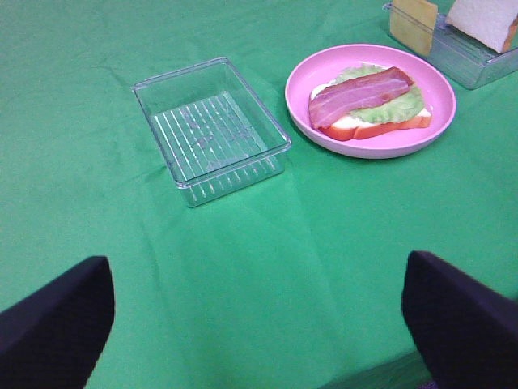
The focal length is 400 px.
Is the bread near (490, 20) down or up from the sandwich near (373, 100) as it appears in the image? -> up
If the sandwich were picked up and set down at the bread, which way would it have moved across the image: left or right? -> right
Would the robot find the sandwich narrow enough for its fingers, which open to 30 cm? -> yes
To put the bread where the plate near (324, 65) is, should it go right or left in the photo? -> left
